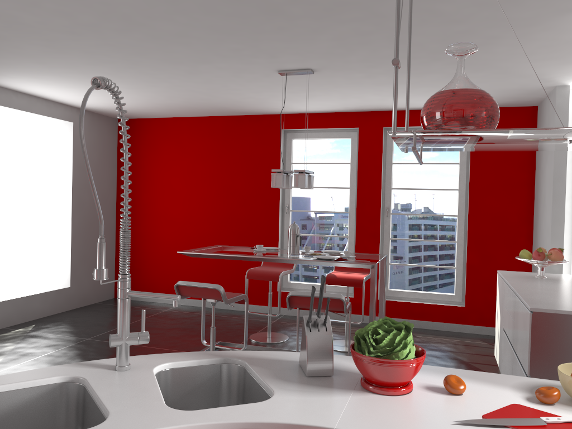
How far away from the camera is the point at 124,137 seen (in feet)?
5.21

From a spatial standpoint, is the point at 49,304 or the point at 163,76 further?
the point at 49,304

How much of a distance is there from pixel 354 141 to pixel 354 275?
1.99 metres

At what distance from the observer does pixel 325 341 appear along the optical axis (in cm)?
162

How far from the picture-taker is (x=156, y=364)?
1675 millimetres

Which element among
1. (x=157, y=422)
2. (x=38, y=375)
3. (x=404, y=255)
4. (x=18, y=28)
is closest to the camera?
(x=157, y=422)

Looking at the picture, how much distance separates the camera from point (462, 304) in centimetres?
588

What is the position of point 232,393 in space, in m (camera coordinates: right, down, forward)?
(-0.19, 0.64, 1.76)

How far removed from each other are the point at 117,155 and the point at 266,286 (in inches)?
115

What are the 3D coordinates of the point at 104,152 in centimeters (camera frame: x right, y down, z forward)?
(-253, -86, 691)

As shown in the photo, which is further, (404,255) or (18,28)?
(404,255)

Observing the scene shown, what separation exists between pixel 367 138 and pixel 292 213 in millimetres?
1369

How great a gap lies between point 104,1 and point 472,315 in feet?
16.1

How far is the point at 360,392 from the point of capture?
1473 mm

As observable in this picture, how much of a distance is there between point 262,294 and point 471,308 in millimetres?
2570

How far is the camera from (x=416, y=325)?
5906 mm

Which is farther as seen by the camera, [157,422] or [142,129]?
[142,129]

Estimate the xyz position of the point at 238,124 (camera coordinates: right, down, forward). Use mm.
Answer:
(-628, -1200, 6589)

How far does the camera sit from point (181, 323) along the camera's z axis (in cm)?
581

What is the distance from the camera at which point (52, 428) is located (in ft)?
5.01

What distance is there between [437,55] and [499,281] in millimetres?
2042

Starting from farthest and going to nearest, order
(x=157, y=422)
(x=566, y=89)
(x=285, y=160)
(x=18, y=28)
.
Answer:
(x=285, y=160) → (x=566, y=89) → (x=18, y=28) → (x=157, y=422)

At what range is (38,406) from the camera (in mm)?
1506
